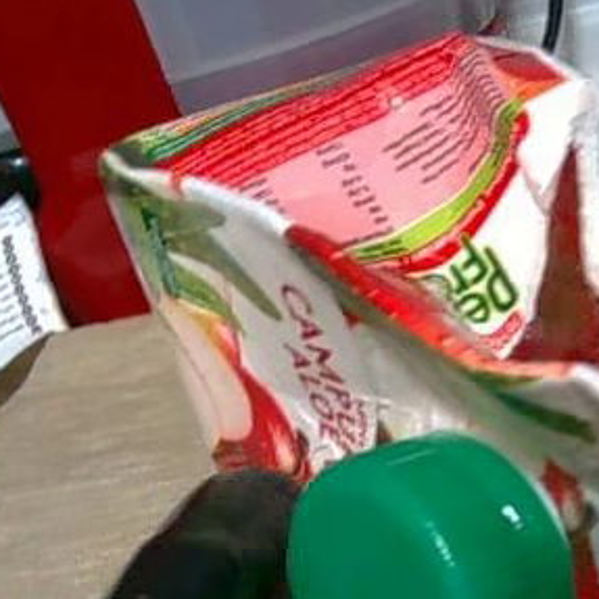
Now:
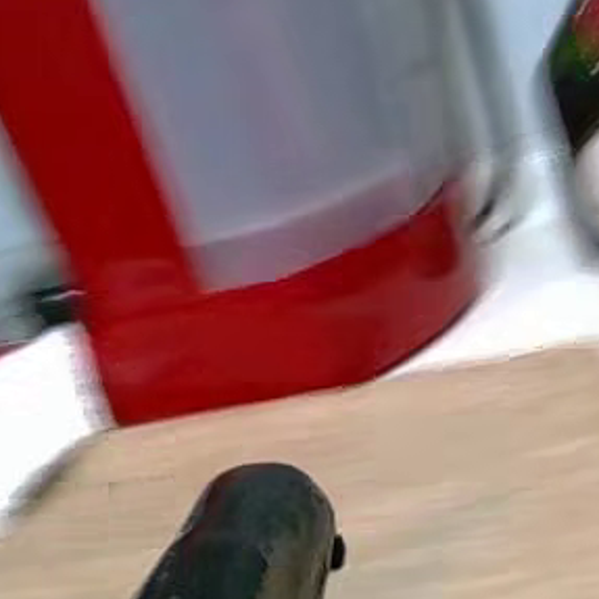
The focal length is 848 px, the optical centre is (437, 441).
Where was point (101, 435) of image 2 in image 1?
[65, 335]
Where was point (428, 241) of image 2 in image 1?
hidden
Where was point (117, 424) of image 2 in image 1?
[87, 323]
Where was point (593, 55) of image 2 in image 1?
out of view
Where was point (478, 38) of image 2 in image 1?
out of view
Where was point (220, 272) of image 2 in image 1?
hidden
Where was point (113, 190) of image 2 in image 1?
[65, 9]
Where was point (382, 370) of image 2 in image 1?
hidden
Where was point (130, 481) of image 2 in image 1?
[96, 390]
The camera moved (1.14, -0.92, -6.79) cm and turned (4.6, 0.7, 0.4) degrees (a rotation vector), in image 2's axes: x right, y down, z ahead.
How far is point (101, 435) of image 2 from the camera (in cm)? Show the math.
In image 1: (65, 335)
Lens distortion: small
With the camera's turn undone = (65, 335) rotated by (-4.6, -0.7, -0.4) degrees = (55, 406)
Disparity in x = 55 - 101 = -46 px
Pixels from centre = 55 - 437 = -382 px
Depth = (focal length * move right - pixels from centre * move ahead) / disparity = (848 * 1.14 - (-382) * (-6.79)) / (-46) = (966.72 - 2593.78) / (-46) = -1627.06 / (-46) = 35.4 cm
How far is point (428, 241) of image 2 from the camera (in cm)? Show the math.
In image 1: hidden, so can't triangulate
Depth: about 36.2 cm
